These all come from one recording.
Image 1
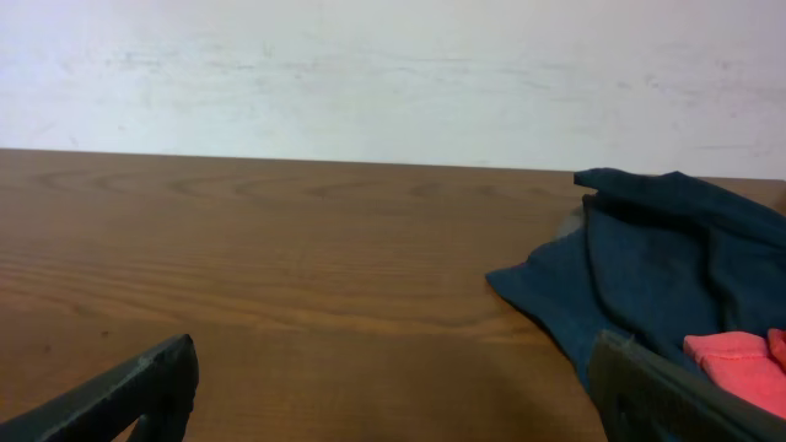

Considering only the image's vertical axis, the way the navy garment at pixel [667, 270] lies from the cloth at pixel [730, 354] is up.
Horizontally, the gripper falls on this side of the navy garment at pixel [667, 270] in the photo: left
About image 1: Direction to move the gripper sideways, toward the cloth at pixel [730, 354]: right.
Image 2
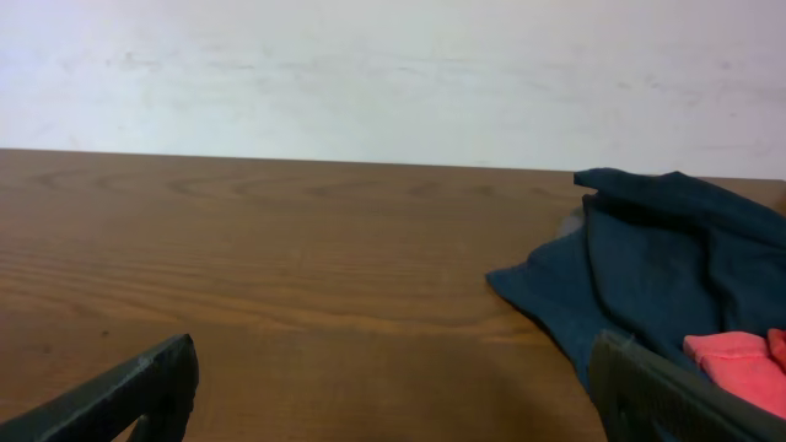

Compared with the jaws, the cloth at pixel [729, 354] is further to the right in the image.
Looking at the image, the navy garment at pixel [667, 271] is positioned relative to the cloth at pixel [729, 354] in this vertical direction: up.
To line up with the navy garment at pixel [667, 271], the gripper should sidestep right.
